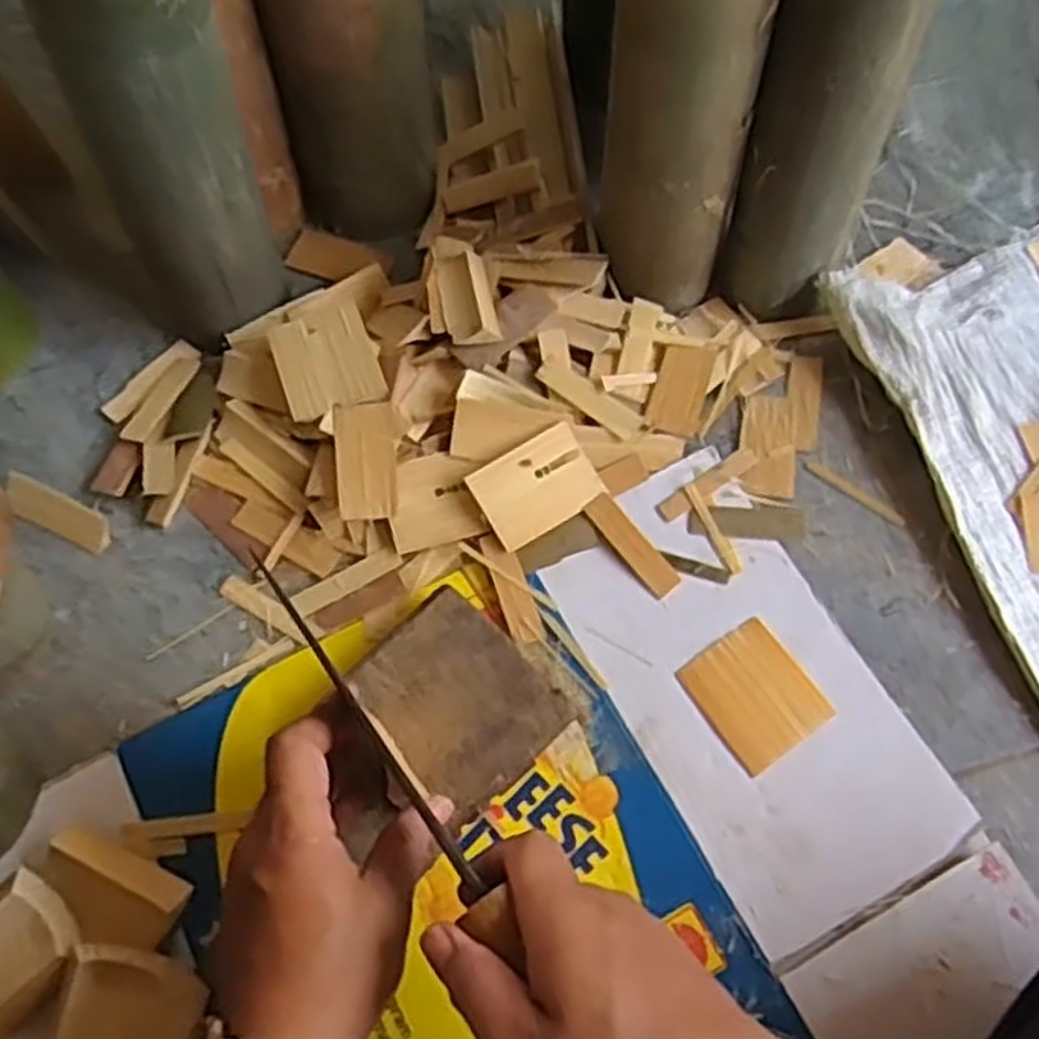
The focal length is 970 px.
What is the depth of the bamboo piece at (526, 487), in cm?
59.0
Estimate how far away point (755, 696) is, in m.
0.55
